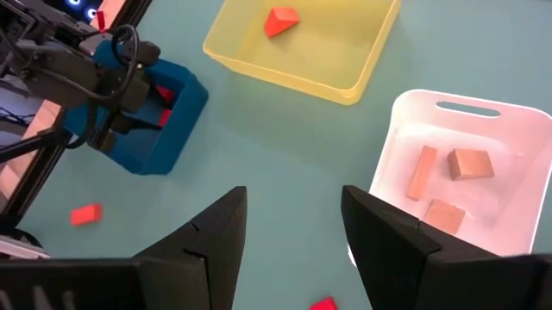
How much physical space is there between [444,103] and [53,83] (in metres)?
0.46

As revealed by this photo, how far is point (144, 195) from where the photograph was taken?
0.50 meters

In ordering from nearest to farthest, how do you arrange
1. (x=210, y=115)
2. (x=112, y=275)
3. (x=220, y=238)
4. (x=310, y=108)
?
(x=112, y=275), (x=220, y=238), (x=310, y=108), (x=210, y=115)

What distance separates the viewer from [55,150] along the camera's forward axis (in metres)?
0.61

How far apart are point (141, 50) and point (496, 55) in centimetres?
47.7

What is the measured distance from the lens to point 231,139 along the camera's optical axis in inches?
18.06

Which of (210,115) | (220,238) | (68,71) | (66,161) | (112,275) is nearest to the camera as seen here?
(112,275)

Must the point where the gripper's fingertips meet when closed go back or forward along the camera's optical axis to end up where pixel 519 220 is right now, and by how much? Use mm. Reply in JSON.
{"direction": "forward", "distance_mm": 151}

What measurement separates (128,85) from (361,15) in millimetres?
347

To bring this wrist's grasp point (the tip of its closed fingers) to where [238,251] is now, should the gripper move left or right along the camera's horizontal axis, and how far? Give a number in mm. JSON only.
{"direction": "left", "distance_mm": 22}

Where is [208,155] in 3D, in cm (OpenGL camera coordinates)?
(-10.9, -0.2, -46.8)

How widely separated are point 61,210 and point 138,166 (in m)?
0.24

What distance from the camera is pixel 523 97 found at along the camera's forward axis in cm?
32.4

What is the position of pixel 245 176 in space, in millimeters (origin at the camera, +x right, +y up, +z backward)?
(-44, -33, -434)

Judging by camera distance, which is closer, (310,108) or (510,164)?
(510,164)

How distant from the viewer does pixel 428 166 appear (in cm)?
31.9

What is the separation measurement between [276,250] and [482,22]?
40.4 cm

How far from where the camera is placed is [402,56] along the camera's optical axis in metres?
0.39

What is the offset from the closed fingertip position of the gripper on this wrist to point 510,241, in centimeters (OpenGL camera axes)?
(21.6, -6.5, -15.7)

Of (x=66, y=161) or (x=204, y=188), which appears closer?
(x=204, y=188)

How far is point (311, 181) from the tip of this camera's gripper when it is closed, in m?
0.29

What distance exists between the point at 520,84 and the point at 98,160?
69.0 cm

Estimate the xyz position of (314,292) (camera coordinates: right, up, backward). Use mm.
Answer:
(52, -177, -359)

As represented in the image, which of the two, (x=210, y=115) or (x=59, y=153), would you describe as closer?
(x=210, y=115)

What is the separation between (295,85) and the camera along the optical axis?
408mm

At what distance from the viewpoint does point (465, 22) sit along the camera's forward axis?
36.7 centimetres

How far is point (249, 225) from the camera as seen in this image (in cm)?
41.3
